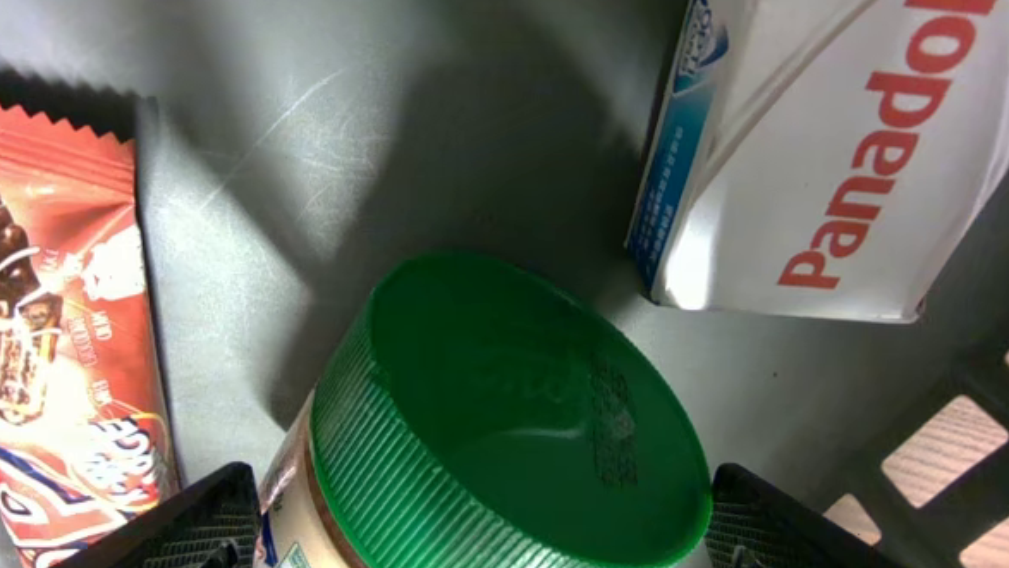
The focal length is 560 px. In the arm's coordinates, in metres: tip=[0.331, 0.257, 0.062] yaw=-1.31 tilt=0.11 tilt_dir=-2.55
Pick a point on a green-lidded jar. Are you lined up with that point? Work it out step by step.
Green-lidded jar: at (499, 434)
Where the gripper would land: (466, 342)
Gap right in the image ≈ 0.003 m
Gap up in the image ≈ 0.021 m (measured parallel to the ground, though from here the point appears below the landing spot)
Image right, in the arm's axes = (cos(yaw), sin(yaw)) = (cos(-1.31), sin(-1.31)) = (0.258, -0.966)
Image up, in the arm's axes = (-sin(yaw), cos(yaw)) = (0.966, 0.258)
Move = gap right * image right + gap up * image up = 0.003 * (0.258, -0.966) + 0.021 * (0.966, 0.258) = (0.021, 0.003) m
Target = tip + move = (0.331, 0.257) + (0.021, 0.003) = (0.352, 0.260) m
Distance to move = sqrt(0.021^2 + 0.003^2) = 0.021 m
Lined up (within 0.02 m)? 0.021 >= 0.02, so no
